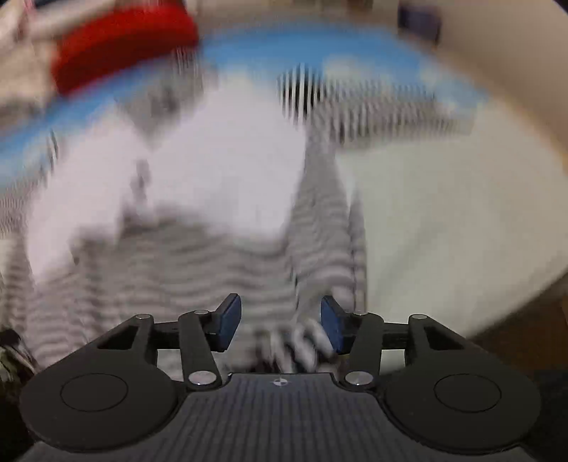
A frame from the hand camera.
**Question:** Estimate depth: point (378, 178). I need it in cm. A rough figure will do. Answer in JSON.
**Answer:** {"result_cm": 33}

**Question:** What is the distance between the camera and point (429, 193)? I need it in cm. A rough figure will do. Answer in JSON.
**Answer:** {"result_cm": 31}

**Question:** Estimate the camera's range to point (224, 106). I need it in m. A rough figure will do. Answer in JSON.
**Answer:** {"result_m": 0.46}

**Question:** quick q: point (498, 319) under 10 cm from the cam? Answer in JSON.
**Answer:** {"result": false}

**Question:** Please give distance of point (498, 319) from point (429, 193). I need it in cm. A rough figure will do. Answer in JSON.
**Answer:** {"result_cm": 18}

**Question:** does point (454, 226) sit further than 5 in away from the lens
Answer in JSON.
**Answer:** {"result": true}

